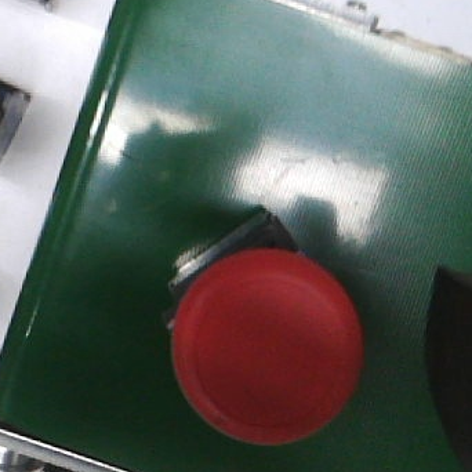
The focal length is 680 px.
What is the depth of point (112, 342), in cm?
20.9
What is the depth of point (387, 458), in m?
0.209
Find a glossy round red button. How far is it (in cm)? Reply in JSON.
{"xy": [268, 345], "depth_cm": 14.2}
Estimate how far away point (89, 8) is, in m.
0.278
